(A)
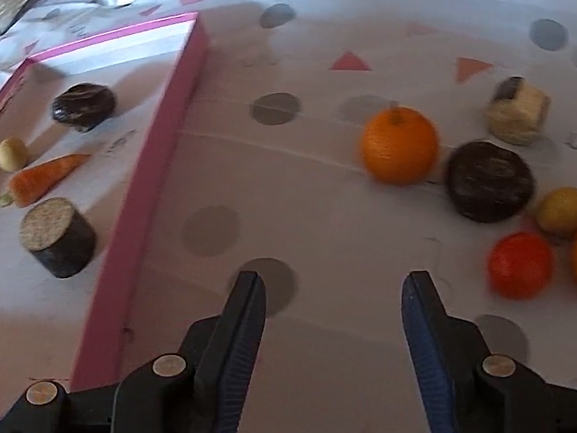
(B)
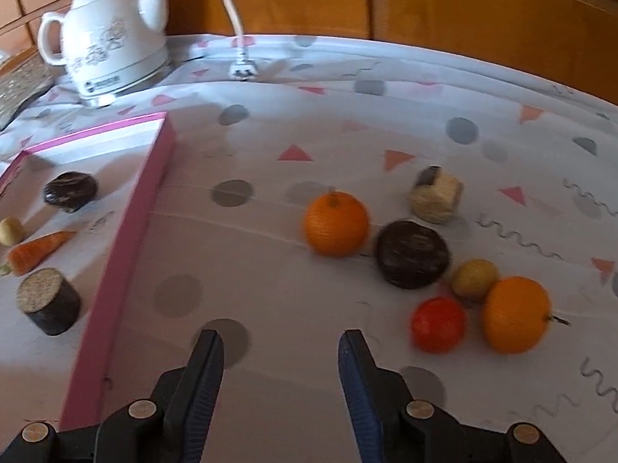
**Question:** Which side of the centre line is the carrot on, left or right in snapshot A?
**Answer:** left

